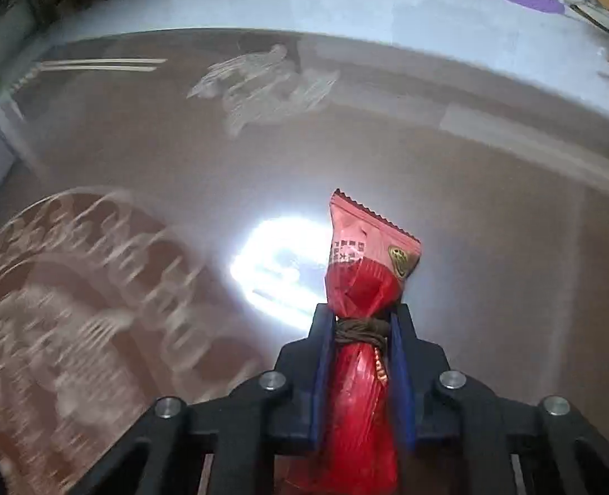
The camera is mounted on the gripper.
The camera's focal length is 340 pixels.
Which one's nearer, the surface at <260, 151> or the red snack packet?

the red snack packet

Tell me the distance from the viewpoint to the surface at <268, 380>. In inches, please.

3.2 inches

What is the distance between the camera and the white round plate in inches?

There isn't a white round plate in this view.

